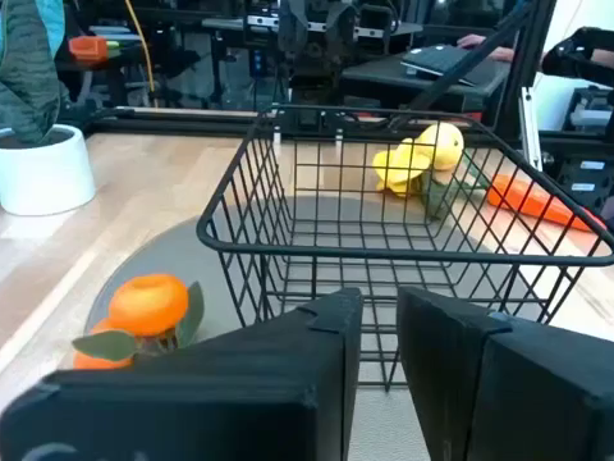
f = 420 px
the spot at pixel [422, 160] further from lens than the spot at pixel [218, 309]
yes
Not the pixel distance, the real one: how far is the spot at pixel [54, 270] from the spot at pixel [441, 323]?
0.381 meters
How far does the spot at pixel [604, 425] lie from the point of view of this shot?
0.037 meters
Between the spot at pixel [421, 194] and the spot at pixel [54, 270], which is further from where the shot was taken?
the spot at pixel [421, 194]
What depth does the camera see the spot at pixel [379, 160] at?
0.536 meters
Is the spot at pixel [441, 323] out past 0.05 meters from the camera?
yes
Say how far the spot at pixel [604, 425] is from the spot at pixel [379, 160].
0.515 meters
